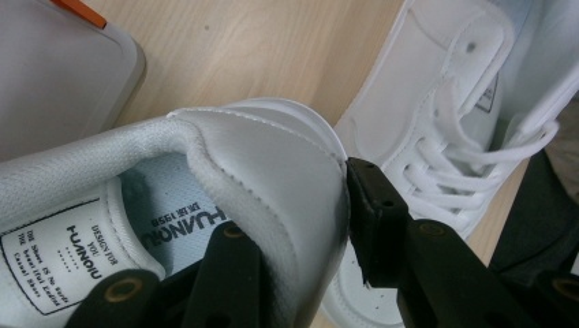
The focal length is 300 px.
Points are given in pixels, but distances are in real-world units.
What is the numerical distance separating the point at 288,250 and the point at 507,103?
19.4 cm

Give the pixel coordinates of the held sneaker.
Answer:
(273,178)

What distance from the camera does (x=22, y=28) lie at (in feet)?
0.65

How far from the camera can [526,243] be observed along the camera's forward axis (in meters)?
0.35

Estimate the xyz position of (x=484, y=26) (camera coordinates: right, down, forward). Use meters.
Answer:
(0.088, -0.062, 0.132)

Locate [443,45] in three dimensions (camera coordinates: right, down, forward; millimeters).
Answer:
(75, -58, 144)

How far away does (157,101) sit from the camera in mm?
218

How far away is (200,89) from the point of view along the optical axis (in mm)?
221

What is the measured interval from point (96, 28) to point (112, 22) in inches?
0.62

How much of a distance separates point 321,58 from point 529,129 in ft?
0.47

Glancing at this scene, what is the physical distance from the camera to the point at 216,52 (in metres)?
0.22

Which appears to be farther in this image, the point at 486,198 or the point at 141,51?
the point at 141,51

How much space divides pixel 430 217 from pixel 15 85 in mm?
277

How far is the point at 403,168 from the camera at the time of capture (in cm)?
15.8

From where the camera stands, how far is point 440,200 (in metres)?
0.16

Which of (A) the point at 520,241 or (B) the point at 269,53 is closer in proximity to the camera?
(B) the point at 269,53

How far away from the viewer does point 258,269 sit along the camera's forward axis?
0.06 meters

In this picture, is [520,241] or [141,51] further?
[520,241]
